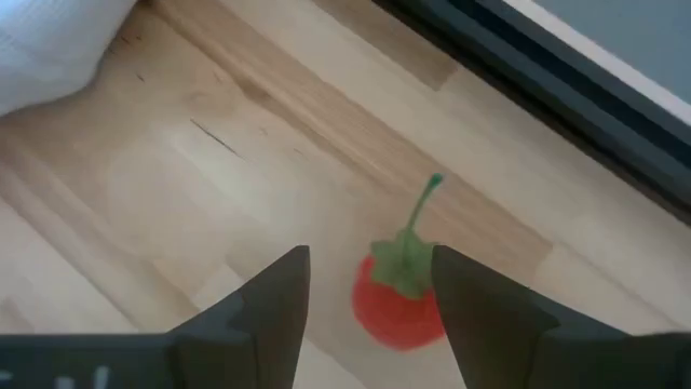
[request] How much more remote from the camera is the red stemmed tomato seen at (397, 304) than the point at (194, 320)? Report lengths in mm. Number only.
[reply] 56
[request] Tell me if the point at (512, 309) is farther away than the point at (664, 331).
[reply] No.
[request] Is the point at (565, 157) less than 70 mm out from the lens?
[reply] No.
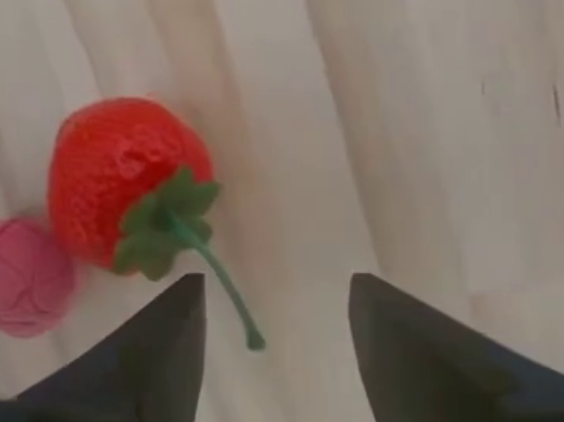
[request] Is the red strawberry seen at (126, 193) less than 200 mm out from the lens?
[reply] Yes.
